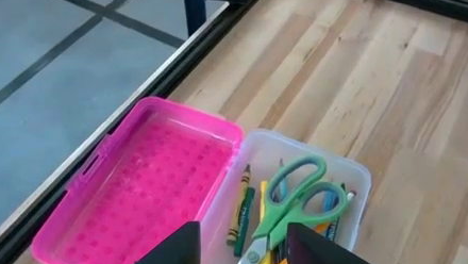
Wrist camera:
Which horizontal side of the open pink lid seen at 140,188 does the robot's hand occupy in the photo?
right

Seen from the wrist camera, is moving the open pink lid seen at 140,188 toward the green crayon seen at 243,208 a move to the right or to the left?
right

